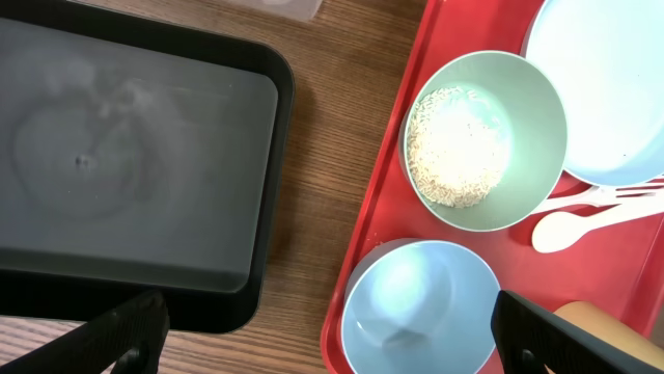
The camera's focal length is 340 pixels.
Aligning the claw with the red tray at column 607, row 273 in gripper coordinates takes 25.6 centimetres right and 13.6 centimetres down.
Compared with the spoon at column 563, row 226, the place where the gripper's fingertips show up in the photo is lower.
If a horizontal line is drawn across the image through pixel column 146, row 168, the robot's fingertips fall below it.
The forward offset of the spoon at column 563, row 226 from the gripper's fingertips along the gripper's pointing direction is 17.1 centimetres.
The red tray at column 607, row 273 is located 33.7 centimetres from the end effector's fingertips.
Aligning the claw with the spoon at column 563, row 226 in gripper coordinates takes 19.8 centimetres right and 8.3 centimetres down.
